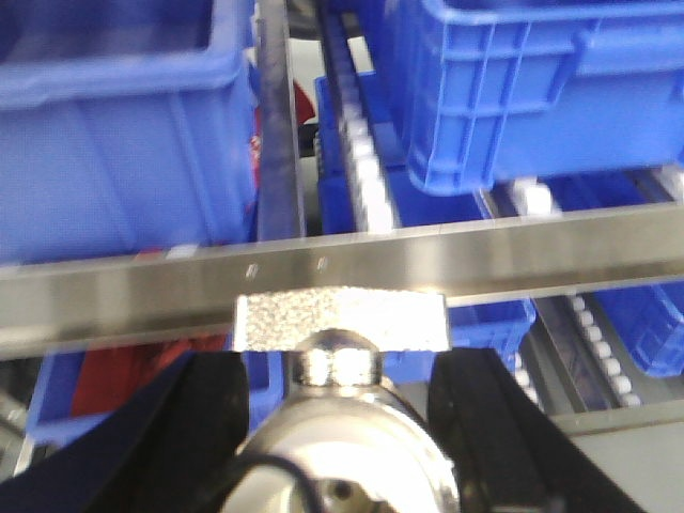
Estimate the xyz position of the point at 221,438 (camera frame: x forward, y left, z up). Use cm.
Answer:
(9.6, 1.9, -3.7)

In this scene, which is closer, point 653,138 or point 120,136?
point 120,136

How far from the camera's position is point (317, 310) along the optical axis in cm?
11.3

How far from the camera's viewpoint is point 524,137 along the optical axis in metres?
0.462

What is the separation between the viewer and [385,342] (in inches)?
4.55

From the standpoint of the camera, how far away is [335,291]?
12.2 cm

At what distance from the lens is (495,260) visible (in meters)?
0.465

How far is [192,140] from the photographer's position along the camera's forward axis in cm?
37.4

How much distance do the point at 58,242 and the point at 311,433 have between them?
0.388 meters

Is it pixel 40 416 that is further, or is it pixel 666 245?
pixel 40 416

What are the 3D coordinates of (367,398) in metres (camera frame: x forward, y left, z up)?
(0.105, -0.008, -0.033)

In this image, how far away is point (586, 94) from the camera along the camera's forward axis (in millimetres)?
436

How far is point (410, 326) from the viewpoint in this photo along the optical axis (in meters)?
0.119

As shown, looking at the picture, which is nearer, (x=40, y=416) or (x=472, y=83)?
(x=472, y=83)

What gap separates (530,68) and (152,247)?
333mm

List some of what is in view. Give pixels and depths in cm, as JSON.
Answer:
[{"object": "valve", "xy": [342, 429], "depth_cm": 9.6}]

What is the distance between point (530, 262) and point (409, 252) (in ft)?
0.379

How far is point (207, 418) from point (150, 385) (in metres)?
0.012
